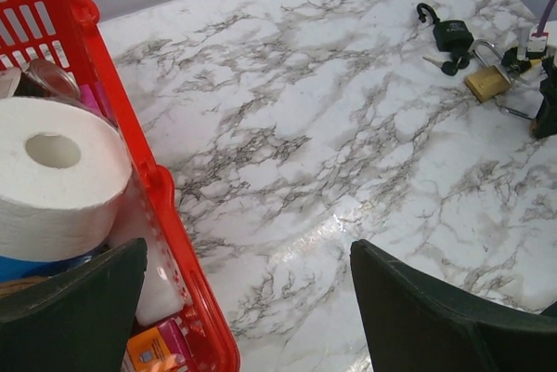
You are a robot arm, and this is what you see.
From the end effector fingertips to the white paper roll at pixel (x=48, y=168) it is 17cm.
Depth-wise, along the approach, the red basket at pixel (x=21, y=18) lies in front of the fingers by 32cm.
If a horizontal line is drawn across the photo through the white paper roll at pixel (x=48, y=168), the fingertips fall below it.
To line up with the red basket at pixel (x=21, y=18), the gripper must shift left.
